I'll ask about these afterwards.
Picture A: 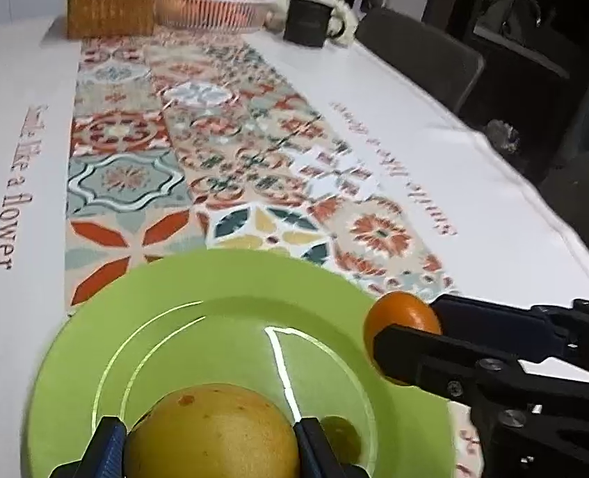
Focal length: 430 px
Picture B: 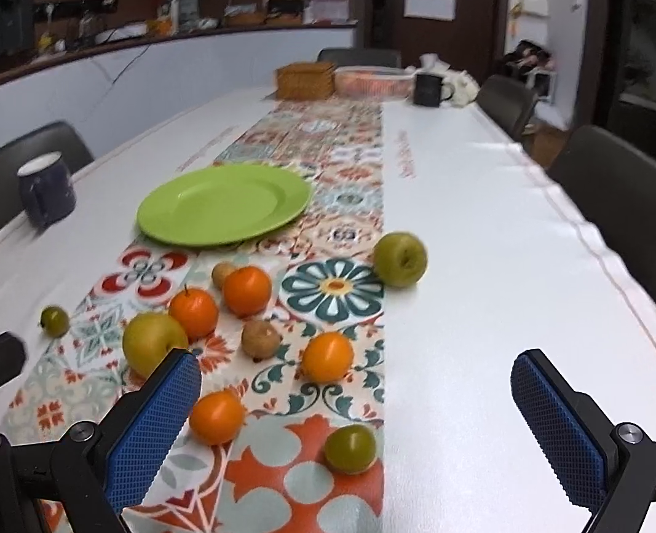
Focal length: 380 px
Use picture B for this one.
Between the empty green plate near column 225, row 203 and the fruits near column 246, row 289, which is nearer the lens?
The fruits.
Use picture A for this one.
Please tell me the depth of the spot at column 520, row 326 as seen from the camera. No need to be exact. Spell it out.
One hundred forty-one millimetres.
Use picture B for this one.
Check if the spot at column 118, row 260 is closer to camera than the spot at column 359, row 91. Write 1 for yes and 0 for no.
1
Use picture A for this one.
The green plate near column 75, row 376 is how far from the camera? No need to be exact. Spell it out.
One hundred seventy-nine millimetres.
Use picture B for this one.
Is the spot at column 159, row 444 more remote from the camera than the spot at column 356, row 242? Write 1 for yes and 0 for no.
0
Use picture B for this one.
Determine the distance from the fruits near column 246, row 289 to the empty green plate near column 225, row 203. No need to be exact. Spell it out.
Two hundred ten millimetres.
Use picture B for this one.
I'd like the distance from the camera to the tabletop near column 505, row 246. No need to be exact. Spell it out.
Three hundred ninety-one millimetres.
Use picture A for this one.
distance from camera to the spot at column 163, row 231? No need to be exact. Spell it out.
Two hundred ninety-eight millimetres.
